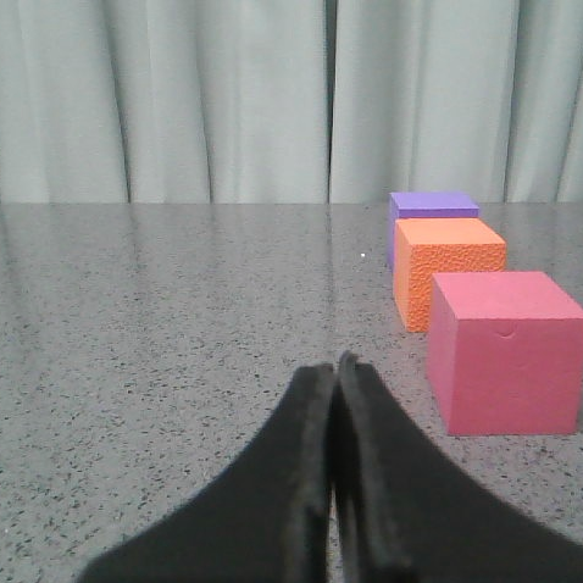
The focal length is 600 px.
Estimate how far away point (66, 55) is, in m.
0.63
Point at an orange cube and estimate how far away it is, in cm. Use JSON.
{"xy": [432, 244], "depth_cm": 37.4}
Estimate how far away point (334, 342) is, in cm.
37.9
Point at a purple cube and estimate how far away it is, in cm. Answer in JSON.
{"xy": [415, 204], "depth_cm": 46.9}
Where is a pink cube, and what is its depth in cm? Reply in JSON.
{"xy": [507, 334], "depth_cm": 27.1}
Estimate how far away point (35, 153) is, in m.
0.68
